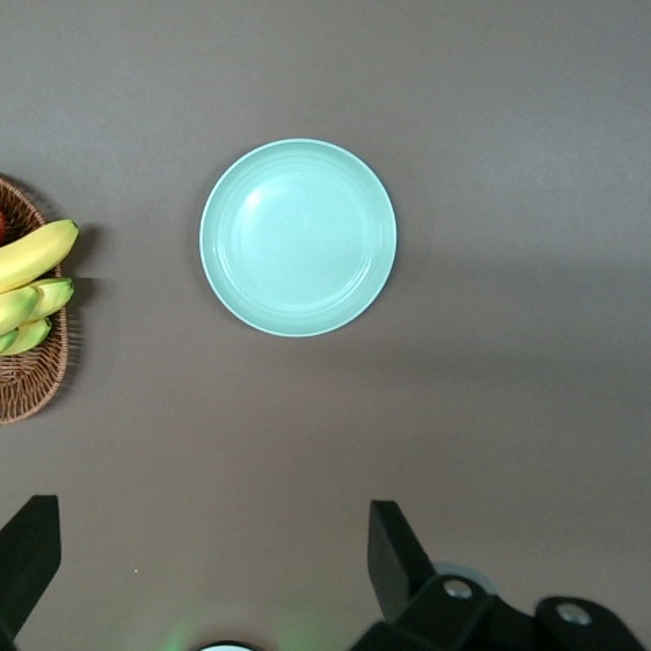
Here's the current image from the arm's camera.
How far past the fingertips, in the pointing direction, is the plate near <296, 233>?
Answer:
The plate near <296, 233> is 16 inches ahead.
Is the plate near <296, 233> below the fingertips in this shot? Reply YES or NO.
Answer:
NO.
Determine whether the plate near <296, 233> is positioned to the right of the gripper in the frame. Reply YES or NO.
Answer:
YES
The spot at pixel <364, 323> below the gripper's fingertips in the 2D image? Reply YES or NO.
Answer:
NO.
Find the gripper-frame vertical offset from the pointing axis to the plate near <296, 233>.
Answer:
It's 5 inches up.
